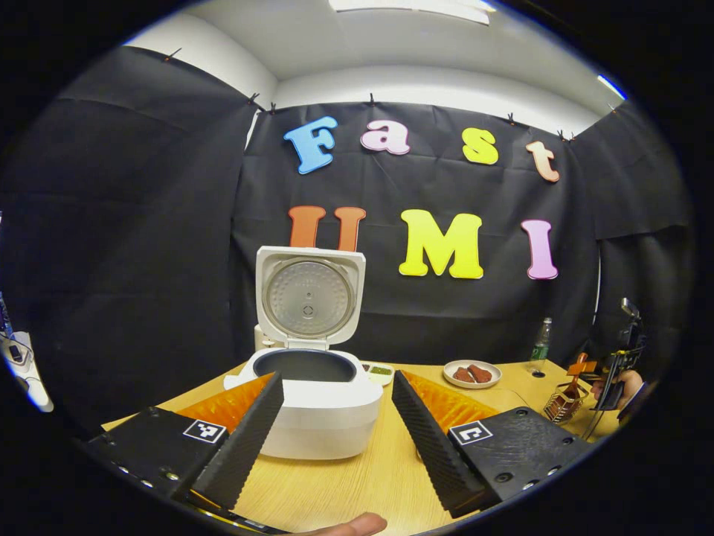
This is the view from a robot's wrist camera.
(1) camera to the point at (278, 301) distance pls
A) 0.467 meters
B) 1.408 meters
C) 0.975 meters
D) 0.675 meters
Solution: A) 0.467 meters
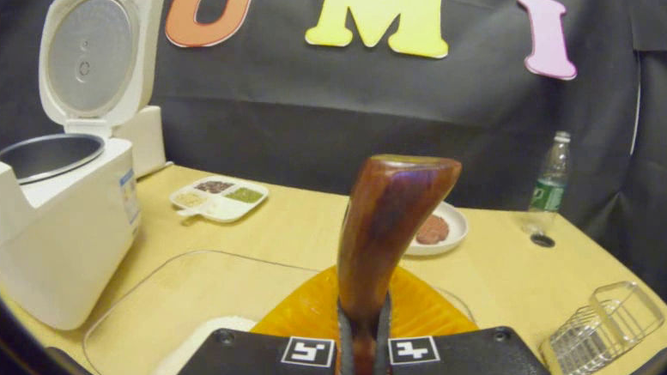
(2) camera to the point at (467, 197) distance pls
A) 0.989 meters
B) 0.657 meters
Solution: B) 0.657 meters
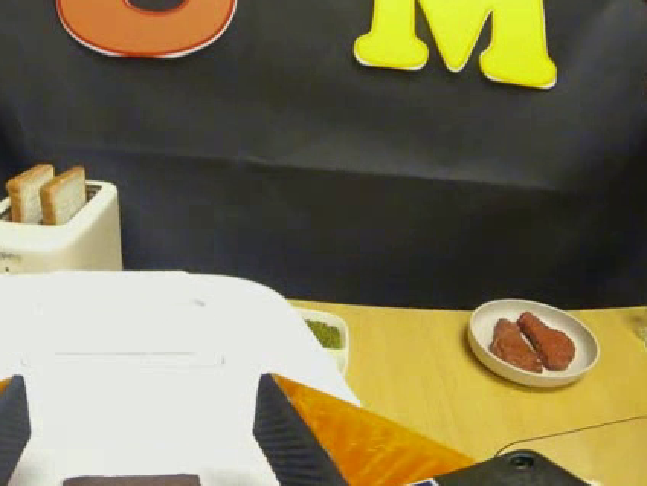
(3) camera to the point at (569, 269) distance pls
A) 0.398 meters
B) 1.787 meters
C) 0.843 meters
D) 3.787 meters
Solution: C) 0.843 meters
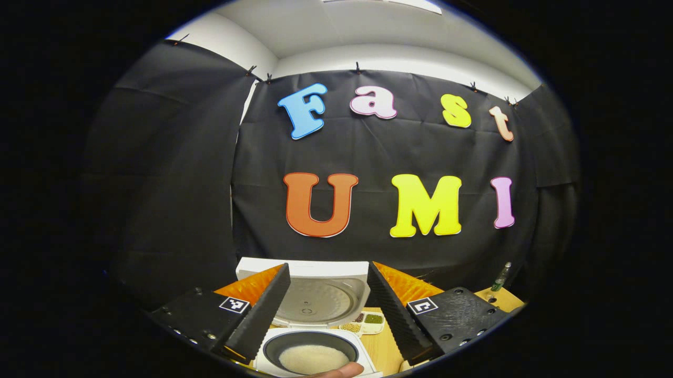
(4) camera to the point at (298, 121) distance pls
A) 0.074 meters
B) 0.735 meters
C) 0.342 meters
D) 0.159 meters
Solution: B) 0.735 meters
